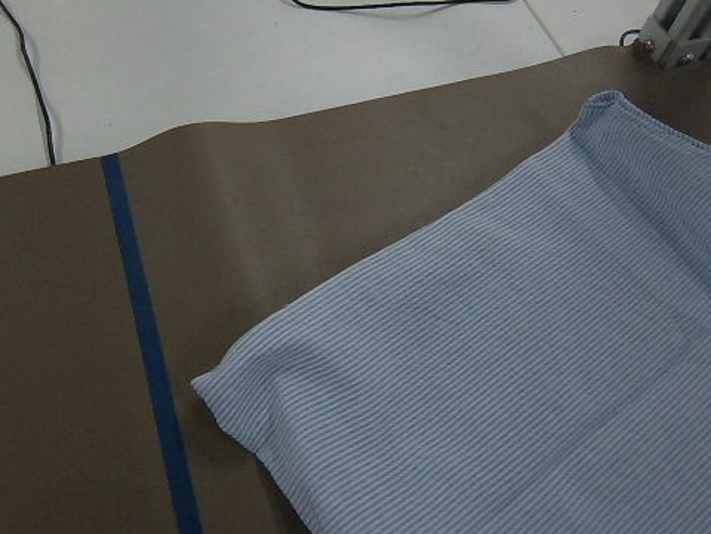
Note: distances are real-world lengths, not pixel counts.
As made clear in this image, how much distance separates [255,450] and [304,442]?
0.023 metres

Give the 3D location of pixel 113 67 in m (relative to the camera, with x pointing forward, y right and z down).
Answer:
(0.575, -0.206, -0.169)

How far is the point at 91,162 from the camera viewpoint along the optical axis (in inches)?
15.50

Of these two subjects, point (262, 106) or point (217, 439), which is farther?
point (262, 106)

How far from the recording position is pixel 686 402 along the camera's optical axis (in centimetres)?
35.1

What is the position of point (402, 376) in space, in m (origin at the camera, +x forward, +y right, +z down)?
(0.344, 0.023, 0.054)

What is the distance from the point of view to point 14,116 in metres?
0.538

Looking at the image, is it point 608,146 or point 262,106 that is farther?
point 262,106

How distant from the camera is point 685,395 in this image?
35.3 centimetres

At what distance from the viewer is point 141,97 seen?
1.843 feet

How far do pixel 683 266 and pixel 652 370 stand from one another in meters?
0.072

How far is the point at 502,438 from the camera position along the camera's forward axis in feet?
1.083

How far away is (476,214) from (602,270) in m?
0.076

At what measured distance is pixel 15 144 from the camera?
1.721 feet

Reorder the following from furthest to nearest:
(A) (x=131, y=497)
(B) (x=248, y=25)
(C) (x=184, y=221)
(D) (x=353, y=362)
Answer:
1. (B) (x=248, y=25)
2. (C) (x=184, y=221)
3. (D) (x=353, y=362)
4. (A) (x=131, y=497)

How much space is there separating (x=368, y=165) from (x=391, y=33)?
266mm

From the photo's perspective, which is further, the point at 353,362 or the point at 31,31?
the point at 31,31

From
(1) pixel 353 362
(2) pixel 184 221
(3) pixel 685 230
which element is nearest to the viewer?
(1) pixel 353 362

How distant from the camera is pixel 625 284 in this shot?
0.385m

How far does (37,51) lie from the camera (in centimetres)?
57.7

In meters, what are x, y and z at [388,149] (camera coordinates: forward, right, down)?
(0.421, 0.020, -0.072)

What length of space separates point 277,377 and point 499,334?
4.65 inches

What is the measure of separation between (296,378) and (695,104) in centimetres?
33.0
